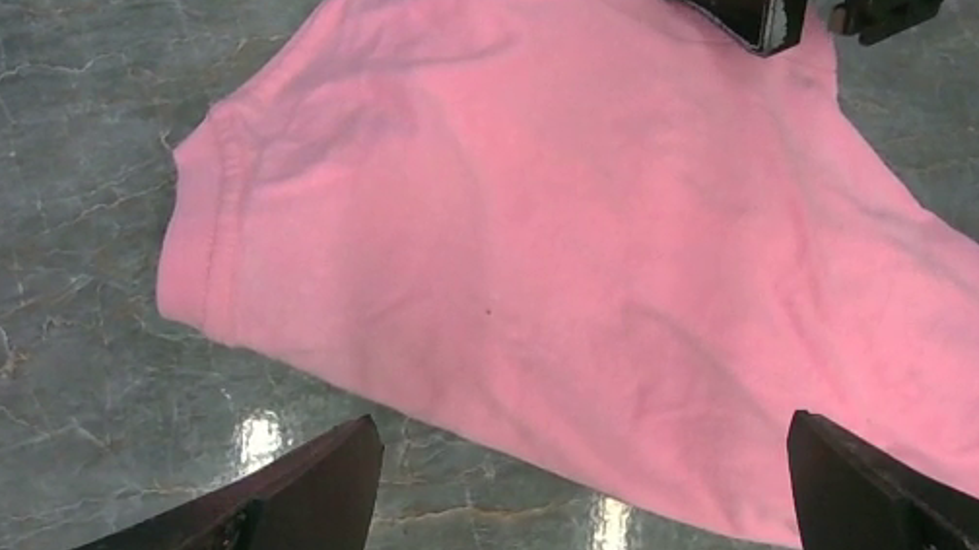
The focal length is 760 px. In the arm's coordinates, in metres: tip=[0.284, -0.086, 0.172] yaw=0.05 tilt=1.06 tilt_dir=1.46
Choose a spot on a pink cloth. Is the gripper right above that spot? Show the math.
Pink cloth: pixel (599, 240)
Going straight down, the gripper lands at: (483, 446)
Error right in the picture ≈ 0.046 m
Error up in the picture ≈ 0.085 m
Picture right, in the arm's axes = (cos(yaw), sin(yaw)) = (cos(0.05), sin(0.05)) = (0.999, 0.050)
Picture up, in the arm's axes = (-sin(yaw), cos(yaw)) = (-0.050, 0.999)
Move = error right * picture right + error up * picture up = 0.046 * (0.999, 0.050) + 0.085 * (-0.050, 0.999) = (0.042, 0.087) m
Target = tip + move = (0.284, -0.086) + (0.042, 0.087) = (0.326, 0.001) m
Distance to move = sqrt(0.042^2 + 0.087^2) = 0.097 m
Lined up (within 0.02 m)? 0.097 >= 0.02, so no
